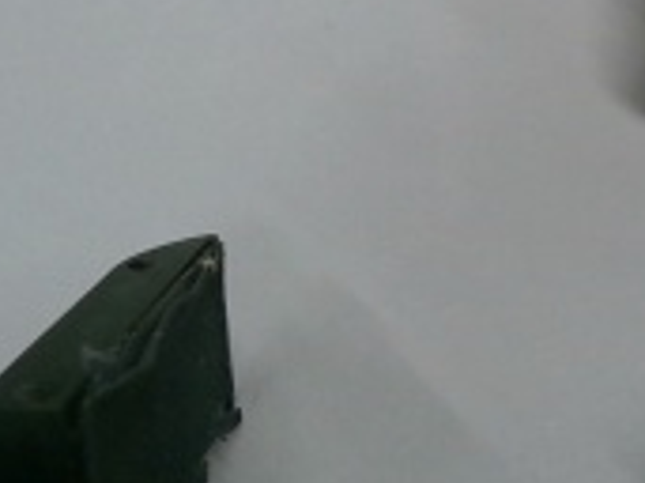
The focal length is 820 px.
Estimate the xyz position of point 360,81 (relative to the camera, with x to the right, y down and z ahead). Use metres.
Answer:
(0.006, -0.025, 0.130)

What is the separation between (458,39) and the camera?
0.131 metres

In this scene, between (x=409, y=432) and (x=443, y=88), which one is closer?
(x=409, y=432)

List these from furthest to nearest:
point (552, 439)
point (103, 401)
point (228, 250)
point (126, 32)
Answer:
point (126, 32)
point (228, 250)
point (552, 439)
point (103, 401)

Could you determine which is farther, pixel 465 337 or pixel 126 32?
pixel 126 32

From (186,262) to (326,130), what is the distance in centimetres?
4.6

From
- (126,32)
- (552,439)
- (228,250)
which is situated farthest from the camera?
(126,32)

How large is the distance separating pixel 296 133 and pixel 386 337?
0.036 meters

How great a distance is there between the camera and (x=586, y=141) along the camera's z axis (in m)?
0.118

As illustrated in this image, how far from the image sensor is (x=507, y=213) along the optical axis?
0.114 meters

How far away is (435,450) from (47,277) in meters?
0.060

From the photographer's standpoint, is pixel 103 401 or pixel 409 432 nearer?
pixel 103 401

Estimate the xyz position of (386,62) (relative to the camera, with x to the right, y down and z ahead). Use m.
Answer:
(0.011, -0.029, 0.131)

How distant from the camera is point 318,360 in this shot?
4.28 inches

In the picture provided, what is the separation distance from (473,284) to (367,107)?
0.034 m

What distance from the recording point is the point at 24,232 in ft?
0.414

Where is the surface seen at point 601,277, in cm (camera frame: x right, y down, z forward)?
(3.8, 0.5, 10.7)

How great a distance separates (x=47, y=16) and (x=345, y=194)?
0.210 feet

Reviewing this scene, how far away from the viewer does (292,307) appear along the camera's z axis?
113 mm

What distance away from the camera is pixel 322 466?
0.102 m

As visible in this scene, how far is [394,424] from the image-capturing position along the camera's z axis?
4.04 inches

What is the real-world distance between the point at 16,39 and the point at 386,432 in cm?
9.2

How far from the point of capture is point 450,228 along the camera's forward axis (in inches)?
4.51
